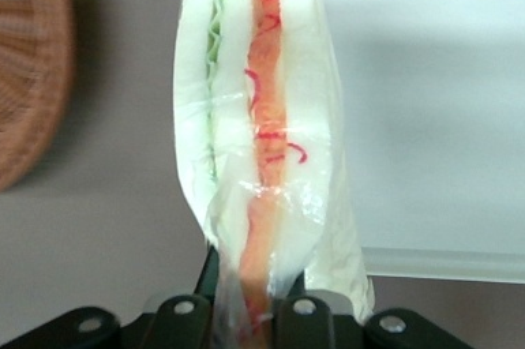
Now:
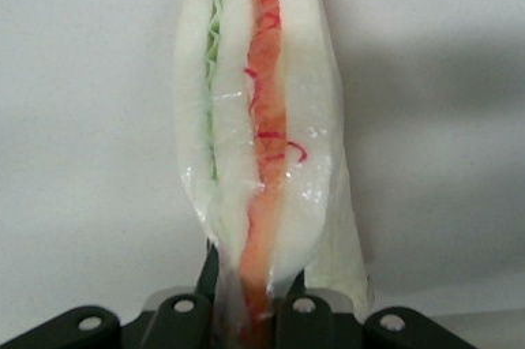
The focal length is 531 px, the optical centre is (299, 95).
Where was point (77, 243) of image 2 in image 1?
[422, 187]
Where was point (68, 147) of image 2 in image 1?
[437, 131]
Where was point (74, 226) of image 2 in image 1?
[424, 177]
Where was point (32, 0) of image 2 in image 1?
[444, 45]
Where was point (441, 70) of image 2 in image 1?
out of view
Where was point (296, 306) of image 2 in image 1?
on the gripper
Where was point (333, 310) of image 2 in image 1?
on the gripper
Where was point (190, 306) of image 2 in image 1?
on the gripper
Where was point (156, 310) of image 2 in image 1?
on the gripper
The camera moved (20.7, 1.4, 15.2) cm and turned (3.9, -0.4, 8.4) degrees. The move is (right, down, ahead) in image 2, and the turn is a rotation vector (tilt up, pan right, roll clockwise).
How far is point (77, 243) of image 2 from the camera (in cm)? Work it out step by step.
Same point in image 1: (422, 187)
Lens distortion: small
With the camera's turn undone = (422, 187) rotated by (-3.9, 0.4, -8.4) degrees = (443, 205)
Disparity in x = 443 - 77 = 366 px
Pixels from centre = 443 - 299 = 144 px
Depth = (focal length · move right - pixels from centre · move ahead) / disparity = (531 · 20.7 - 144 · 15.2) / 366 = (10991.7 - 2188.8) / 366 = 8802.9 / 366 = 24.1 cm
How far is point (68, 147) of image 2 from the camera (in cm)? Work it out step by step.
Same point in image 1: (437, 131)
Lens distortion: small
With the camera's turn undone = (437, 131) rotated by (-3.9, 0.4, -8.4) degrees = (448, 146)
Disparity in x = 448 - 68 = 380 px
Pixels from centre = 448 - 299 = 149 px
Depth = (focal length · move right - pixels from centre · move ahead) / disparity = (531 · 20.7 - 149 · 15.2) / 380 = (10991.7 - 2264.8) / 380 = 8726.9 / 380 = 23.0 cm
